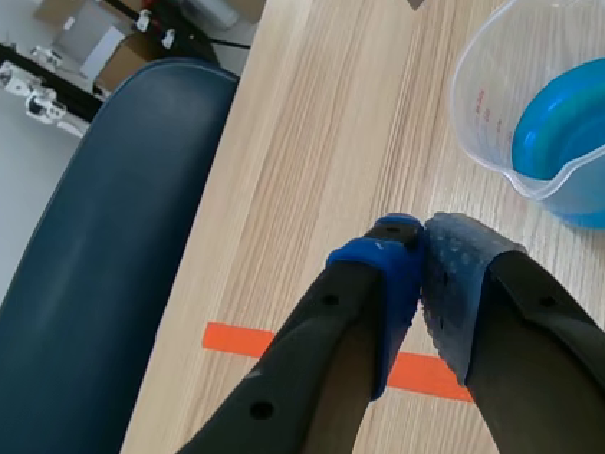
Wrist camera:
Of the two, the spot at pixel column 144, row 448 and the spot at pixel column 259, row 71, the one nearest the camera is the spot at pixel column 144, row 448.
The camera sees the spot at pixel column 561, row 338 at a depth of 7.6 centimetres.
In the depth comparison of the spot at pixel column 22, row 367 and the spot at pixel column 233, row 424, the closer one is the spot at pixel column 233, row 424.
